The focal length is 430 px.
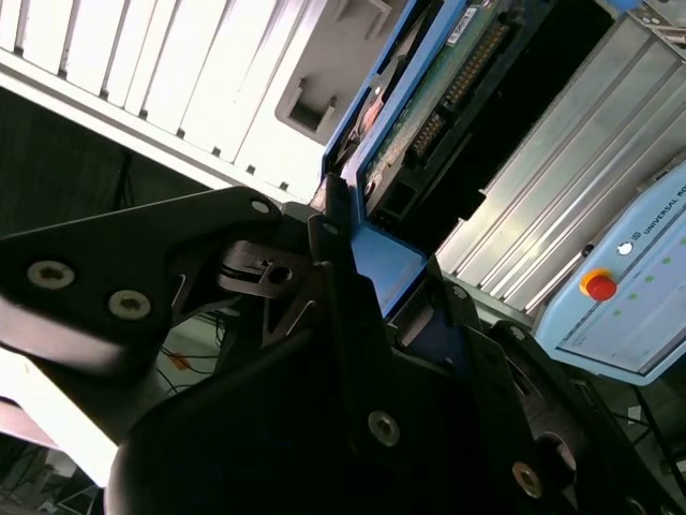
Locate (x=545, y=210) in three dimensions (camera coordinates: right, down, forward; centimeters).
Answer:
(23.5, -5.1, 48.8)

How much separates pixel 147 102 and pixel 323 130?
17.8 centimetres

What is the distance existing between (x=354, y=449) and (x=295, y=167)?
1.371 feet

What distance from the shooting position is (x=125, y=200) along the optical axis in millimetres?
1270

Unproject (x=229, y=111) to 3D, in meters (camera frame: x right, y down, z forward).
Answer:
(-0.113, -0.145, 0.426)

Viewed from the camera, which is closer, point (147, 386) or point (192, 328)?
point (147, 386)

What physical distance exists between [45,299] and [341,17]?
370mm

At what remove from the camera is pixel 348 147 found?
0.204m

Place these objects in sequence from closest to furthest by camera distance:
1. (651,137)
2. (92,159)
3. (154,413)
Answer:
(154,413)
(651,137)
(92,159)

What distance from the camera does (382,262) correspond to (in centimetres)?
13.5

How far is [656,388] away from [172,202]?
2.208 meters

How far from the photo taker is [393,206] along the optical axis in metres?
0.132

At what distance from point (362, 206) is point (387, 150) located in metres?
0.021

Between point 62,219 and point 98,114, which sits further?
point 62,219

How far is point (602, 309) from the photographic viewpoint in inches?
20.39

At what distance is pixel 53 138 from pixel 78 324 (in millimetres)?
1481

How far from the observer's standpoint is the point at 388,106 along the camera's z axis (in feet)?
0.511

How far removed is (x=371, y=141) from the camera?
0.158m

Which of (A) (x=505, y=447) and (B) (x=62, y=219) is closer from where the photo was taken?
(A) (x=505, y=447)

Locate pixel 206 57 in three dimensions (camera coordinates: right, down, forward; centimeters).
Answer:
(-12.9, -18.7, 40.0)

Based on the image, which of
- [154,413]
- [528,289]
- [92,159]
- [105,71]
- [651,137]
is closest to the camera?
[154,413]

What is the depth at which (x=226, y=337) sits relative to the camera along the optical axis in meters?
1.317

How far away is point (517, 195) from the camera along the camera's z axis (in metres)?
0.477
